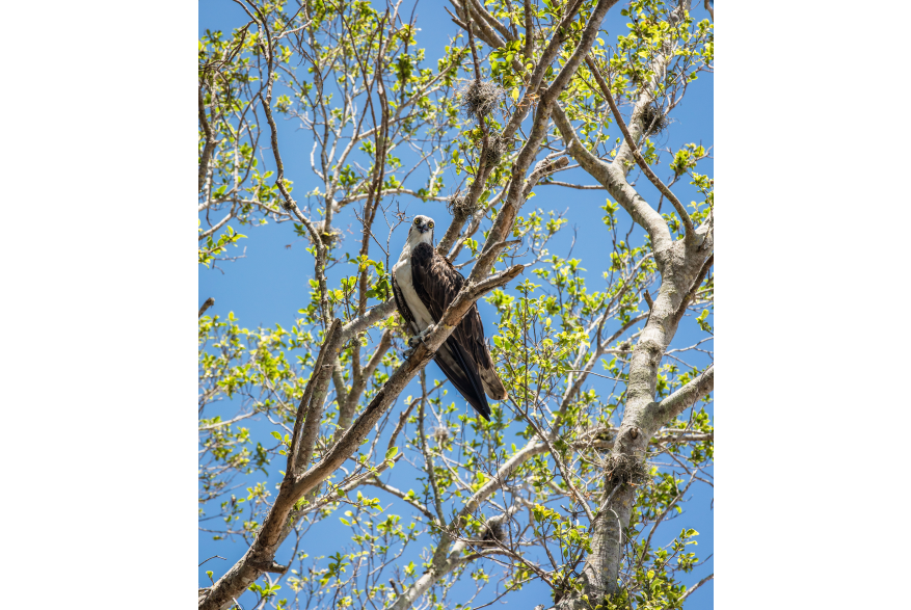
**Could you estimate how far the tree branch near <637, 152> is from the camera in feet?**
6.6

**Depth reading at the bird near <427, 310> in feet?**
7.3

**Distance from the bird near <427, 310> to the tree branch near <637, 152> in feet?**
2.3

